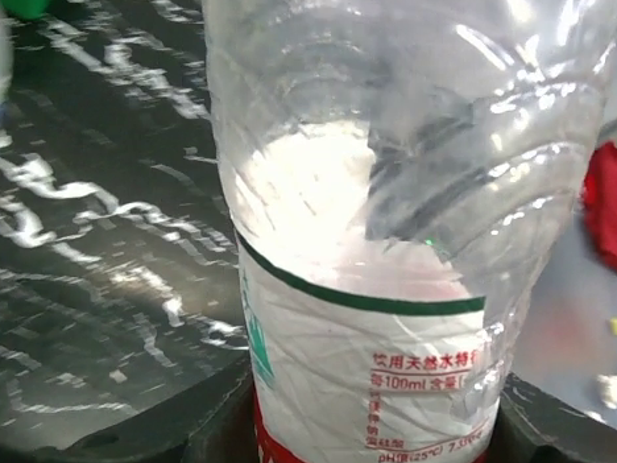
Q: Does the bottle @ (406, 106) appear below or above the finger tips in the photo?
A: above
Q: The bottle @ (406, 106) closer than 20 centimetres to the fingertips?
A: yes
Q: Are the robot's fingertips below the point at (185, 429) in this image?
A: no
